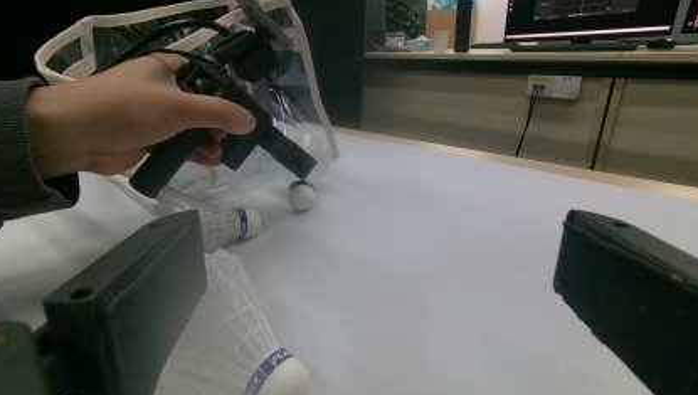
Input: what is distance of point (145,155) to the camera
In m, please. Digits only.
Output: 0.269
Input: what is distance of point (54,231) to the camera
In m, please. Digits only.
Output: 0.333
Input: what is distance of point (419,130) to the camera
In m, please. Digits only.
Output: 1.736
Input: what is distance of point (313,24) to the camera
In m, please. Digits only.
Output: 1.065
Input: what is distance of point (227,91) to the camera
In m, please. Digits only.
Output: 0.261
